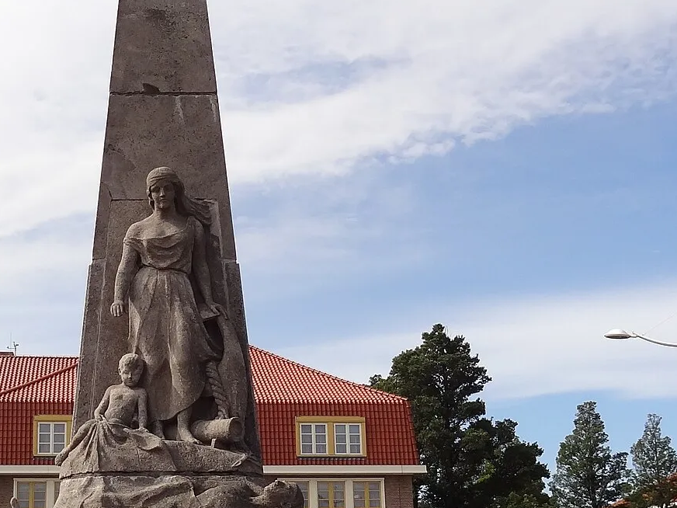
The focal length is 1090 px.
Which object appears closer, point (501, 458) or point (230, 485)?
point (230, 485)

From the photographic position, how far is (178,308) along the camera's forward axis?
1048 centimetres

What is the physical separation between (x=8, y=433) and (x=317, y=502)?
36.9 feet

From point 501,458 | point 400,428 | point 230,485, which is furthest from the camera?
point 501,458

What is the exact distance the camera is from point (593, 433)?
2480 inches

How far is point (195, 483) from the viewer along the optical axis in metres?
9.65

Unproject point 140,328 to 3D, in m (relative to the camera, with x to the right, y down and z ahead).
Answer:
(-1.91, 0.72, 10.44)

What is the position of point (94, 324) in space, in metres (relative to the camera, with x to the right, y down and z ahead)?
(-2.44, 0.69, 10.73)

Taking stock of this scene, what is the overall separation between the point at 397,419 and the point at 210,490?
101ft

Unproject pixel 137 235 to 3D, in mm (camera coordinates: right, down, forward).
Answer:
(-1985, -182, 10681)

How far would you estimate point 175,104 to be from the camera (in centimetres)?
1154

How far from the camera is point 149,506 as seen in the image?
9353 mm

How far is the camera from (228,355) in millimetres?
10654

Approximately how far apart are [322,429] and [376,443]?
201 cm

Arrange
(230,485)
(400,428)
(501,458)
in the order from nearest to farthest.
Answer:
(230,485) → (400,428) → (501,458)

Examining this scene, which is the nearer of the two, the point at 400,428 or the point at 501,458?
the point at 400,428

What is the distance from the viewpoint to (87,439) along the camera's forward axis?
9.89m

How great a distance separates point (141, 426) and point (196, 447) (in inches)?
21.8

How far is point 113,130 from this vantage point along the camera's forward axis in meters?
11.4

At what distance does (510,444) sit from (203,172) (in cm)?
4624

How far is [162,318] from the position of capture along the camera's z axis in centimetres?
1046

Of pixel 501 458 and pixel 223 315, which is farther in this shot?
pixel 501 458

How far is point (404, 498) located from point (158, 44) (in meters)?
29.9
